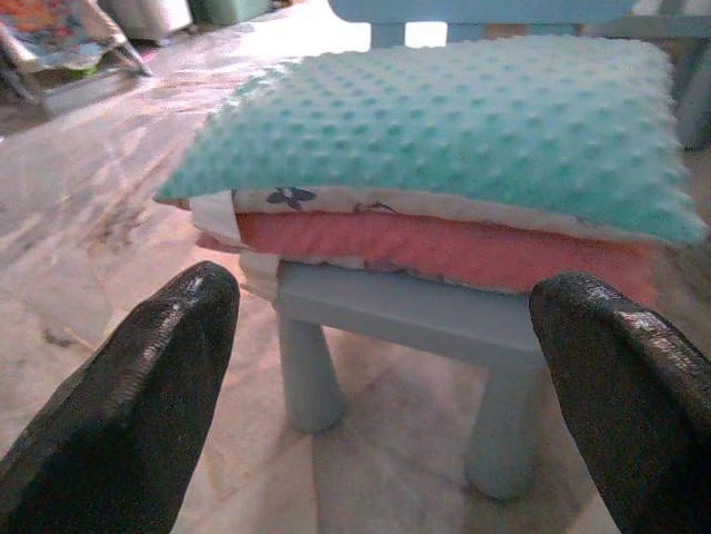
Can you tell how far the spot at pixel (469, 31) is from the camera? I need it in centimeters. 52.5 centimeters.
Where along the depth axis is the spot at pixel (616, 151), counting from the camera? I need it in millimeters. 307 millimeters.
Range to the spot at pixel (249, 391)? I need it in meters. 0.739 meters.
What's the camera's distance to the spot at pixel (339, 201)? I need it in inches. 15.2 inches.
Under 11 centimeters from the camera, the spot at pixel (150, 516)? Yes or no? Yes.
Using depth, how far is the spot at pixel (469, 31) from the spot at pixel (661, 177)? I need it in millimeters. 315 millimeters.
